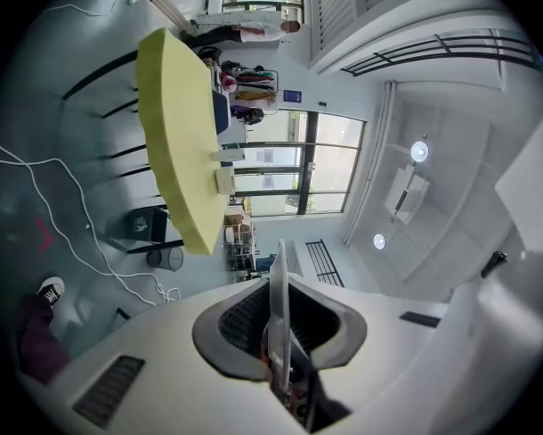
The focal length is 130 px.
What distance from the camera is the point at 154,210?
81.6 centimetres

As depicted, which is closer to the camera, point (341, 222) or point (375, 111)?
point (375, 111)

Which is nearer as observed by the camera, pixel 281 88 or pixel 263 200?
pixel 281 88

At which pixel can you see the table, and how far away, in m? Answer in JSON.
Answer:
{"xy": [179, 146], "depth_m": 0.472}

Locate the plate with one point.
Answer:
(278, 315)

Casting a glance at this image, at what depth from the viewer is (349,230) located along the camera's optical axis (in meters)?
5.255

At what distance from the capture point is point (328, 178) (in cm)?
447.5

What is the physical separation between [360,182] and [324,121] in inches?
95.96

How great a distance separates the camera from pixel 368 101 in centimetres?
265.0

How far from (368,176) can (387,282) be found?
12.588 feet

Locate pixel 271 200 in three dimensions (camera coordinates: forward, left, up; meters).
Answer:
(4.728, 0.016, 0.615)

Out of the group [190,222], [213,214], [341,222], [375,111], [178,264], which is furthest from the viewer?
[341,222]

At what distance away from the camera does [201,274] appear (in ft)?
6.803

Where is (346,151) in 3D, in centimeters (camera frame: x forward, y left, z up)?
(392.2, -254.4, 220.6)

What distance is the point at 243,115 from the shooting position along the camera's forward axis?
2.558m

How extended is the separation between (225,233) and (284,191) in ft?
7.721

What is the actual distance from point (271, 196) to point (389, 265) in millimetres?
4910

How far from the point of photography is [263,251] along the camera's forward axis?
5.853m

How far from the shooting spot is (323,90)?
8.387 feet
